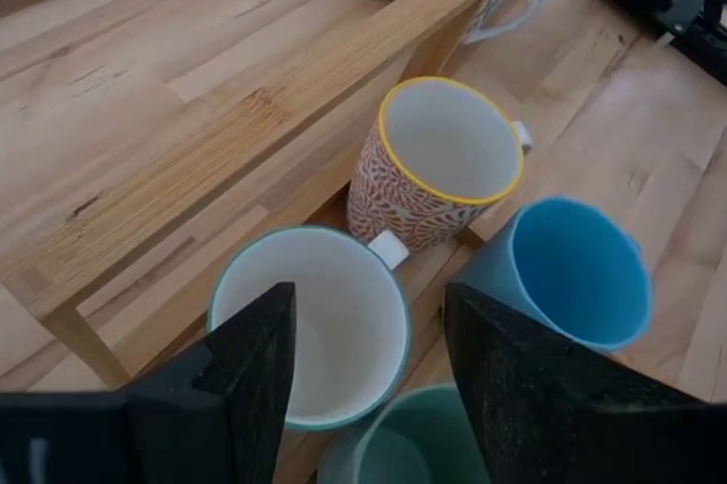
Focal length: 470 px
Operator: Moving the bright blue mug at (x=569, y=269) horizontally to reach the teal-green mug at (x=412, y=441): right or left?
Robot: Left.
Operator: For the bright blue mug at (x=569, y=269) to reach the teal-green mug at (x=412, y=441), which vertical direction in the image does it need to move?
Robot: Down.
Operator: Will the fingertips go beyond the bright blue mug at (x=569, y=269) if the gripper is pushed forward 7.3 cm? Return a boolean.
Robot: False
